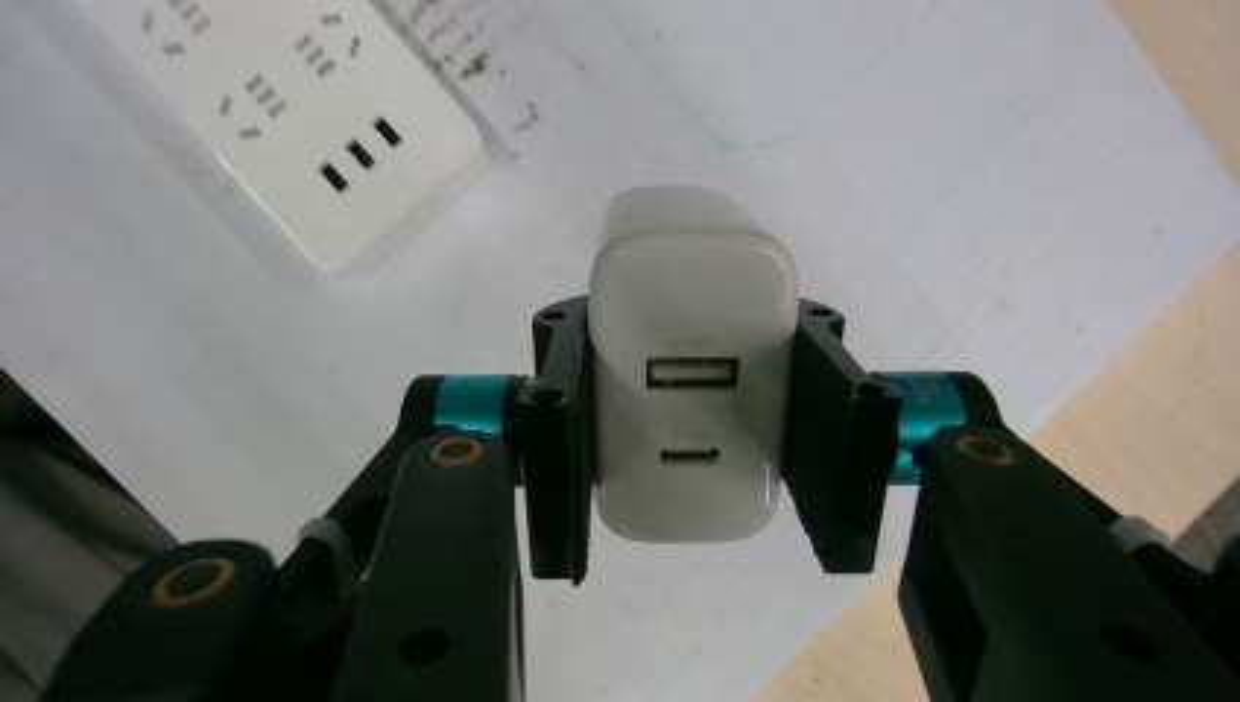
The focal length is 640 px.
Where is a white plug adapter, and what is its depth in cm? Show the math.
Location: (694, 273)
Edge pixels: (595, 364), (788, 364)
Size in the image = 788 − 595 = 193 px
Real size ≈ 3.1 cm
Distance = focal length × real size / size in the image = 640 × 3.1 / 193 = 10.3 cm
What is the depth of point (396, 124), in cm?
25.5
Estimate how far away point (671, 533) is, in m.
0.12
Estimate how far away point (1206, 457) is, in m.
0.34
